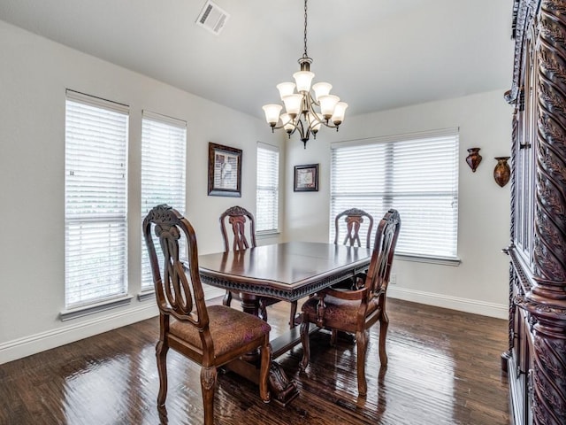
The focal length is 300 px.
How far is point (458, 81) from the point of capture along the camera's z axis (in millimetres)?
3402

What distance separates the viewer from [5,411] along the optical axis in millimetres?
1784

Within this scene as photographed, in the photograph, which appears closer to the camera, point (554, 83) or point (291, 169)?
point (554, 83)

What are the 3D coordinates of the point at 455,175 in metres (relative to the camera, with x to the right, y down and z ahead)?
(2.11, -0.45, 3.68)

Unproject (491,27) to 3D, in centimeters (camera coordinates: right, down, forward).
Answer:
(191, -169, 275)

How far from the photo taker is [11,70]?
7.65 feet

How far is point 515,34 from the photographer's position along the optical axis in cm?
160

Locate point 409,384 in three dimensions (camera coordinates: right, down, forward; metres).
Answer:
(0.89, 1.20, 2.10)

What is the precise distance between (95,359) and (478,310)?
3.93 metres

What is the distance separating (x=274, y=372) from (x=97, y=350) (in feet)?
5.38

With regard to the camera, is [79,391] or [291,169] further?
[291,169]

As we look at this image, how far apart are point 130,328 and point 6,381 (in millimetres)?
1018

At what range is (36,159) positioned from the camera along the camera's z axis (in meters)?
2.47

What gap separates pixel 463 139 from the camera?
3.60 m

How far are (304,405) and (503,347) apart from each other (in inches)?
77.7

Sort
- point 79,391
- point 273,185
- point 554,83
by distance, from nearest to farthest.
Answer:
point 554,83
point 79,391
point 273,185

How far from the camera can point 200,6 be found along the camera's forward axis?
2.63 m

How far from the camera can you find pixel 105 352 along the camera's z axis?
251 cm

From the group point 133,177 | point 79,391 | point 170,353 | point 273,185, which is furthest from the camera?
point 273,185

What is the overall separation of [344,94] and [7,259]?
154 inches

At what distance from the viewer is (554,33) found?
0.75 meters

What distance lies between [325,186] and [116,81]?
9.99 feet
